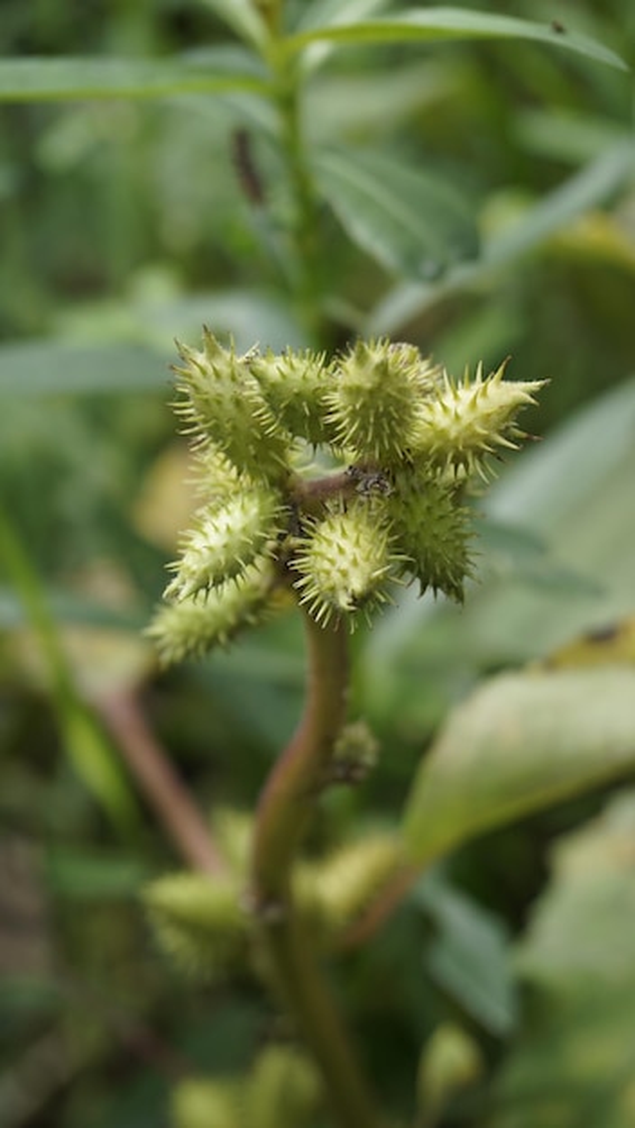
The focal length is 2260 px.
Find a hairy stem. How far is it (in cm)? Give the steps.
Position in the image: (278, 869)
Opposite edges: (307, 617), (340, 1125)
Size in the image = √((340 - 307)² + (1125 - 617)²) = 509 px
Actual size ≈ 7.5 cm
Depth = focal length · actual size / size in the image = 2260 · 7.5 / 509 = 33.3 cm
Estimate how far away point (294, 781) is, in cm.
31.4
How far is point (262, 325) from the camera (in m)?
0.440
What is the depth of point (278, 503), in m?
0.278
